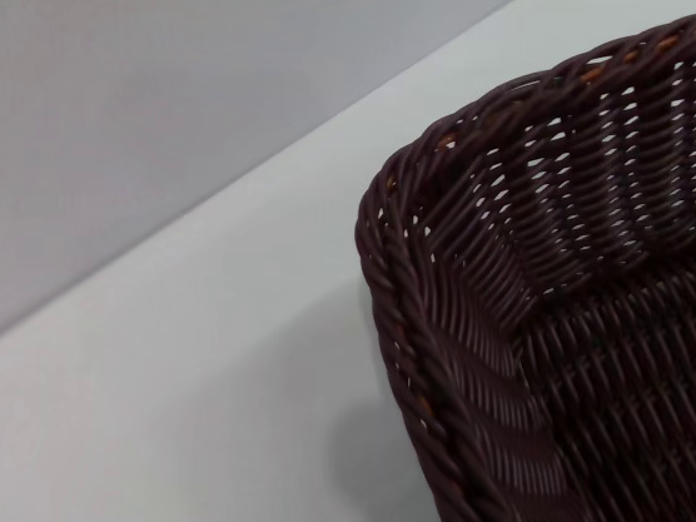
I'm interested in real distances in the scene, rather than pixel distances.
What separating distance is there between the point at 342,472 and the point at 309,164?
0.196 meters

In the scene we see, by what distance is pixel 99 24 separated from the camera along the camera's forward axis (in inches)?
13.80

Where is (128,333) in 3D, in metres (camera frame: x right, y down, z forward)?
(-0.130, 0.043, 0.451)

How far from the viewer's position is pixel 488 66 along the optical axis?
494 mm

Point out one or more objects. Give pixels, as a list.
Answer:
- basket (545, 332)

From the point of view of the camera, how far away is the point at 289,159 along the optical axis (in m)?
0.486

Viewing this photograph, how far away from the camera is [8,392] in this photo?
0.446 m

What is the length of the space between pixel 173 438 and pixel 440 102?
261 millimetres

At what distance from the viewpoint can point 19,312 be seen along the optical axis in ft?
1.526

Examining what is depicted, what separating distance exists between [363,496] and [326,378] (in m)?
0.066

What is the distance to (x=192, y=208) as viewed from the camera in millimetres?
485

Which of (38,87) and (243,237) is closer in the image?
(38,87)

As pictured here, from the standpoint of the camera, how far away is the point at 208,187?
478 millimetres

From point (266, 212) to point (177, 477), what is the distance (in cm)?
16.6

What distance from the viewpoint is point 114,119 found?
39.2 centimetres

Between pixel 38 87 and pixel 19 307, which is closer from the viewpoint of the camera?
pixel 38 87

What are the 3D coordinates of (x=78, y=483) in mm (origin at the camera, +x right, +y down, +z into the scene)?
(-144, 119, 409)
